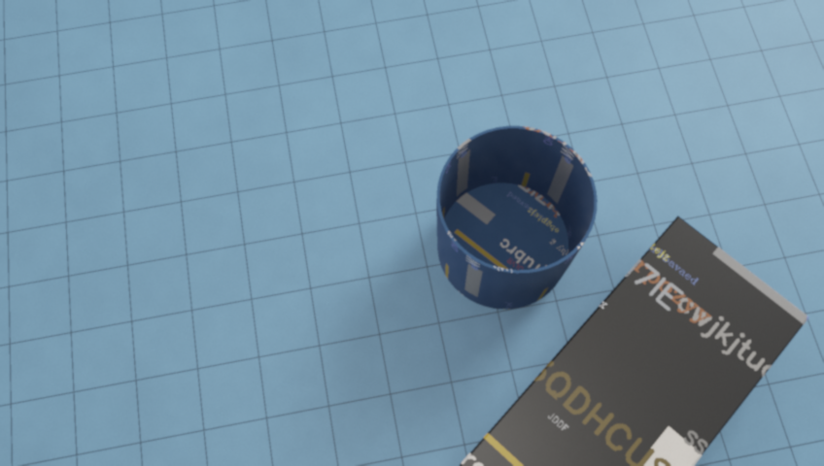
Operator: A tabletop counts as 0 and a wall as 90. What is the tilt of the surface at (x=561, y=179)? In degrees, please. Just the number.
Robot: 88
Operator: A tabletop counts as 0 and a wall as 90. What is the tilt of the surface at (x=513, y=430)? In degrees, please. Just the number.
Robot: 0
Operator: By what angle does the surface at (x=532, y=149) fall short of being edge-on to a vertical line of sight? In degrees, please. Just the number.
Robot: 1
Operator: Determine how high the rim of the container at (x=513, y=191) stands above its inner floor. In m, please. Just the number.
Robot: 0.046
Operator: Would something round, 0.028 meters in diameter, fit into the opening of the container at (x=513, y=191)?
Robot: yes
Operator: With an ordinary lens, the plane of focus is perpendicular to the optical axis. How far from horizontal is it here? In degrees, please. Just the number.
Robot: 21
